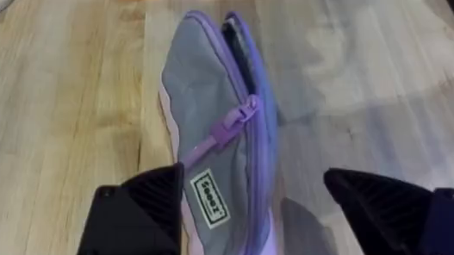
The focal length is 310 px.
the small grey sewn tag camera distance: 8.9 inches
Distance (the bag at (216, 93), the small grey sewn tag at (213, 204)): 3.3 inches
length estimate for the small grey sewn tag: 1.6 inches
